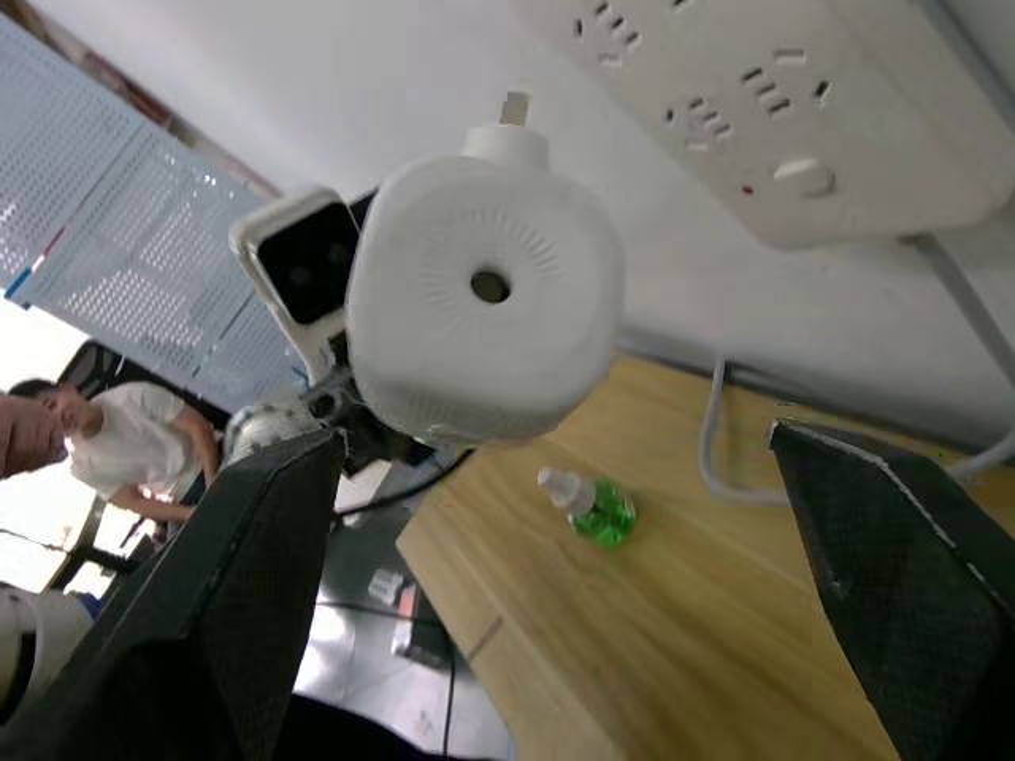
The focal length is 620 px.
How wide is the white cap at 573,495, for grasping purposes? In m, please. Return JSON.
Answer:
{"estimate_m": 0.026}
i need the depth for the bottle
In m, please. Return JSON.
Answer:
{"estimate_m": 0.433}
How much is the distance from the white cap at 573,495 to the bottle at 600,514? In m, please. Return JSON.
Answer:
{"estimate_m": 0.031}
